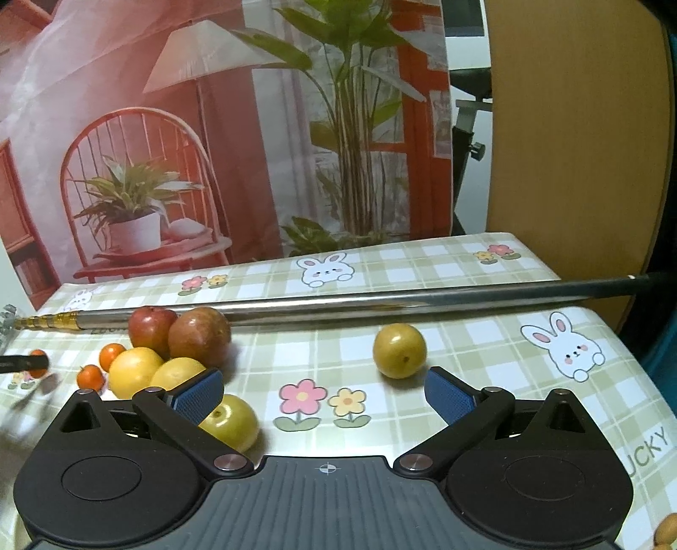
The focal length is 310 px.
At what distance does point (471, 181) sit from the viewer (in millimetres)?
847

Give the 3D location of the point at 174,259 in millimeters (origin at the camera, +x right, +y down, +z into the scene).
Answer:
(-347, -85, 677)

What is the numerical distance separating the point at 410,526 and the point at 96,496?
5.6 cm

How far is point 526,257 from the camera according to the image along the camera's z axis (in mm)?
401

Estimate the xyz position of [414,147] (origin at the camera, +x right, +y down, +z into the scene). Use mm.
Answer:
(183, -302, 576)

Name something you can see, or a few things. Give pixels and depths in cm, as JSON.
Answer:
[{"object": "wooden board", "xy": [571, 140], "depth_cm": 31.0}, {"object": "yellow-green plum", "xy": [399, 350], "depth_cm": 24.7}]

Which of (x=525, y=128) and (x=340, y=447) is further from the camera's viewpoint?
(x=525, y=128)

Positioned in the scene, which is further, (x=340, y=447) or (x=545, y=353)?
(x=545, y=353)

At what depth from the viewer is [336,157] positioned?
584 mm

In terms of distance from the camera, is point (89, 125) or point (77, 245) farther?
point (77, 245)

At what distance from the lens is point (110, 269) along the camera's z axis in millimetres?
672

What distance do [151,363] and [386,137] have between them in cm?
56.0

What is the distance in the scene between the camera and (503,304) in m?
0.307

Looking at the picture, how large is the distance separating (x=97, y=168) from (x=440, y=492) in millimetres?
777

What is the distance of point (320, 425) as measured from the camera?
23.8 centimetres

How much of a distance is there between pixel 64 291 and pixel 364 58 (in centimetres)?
77.4

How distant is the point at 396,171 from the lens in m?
0.601

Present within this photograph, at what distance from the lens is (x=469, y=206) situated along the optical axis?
3.006 ft
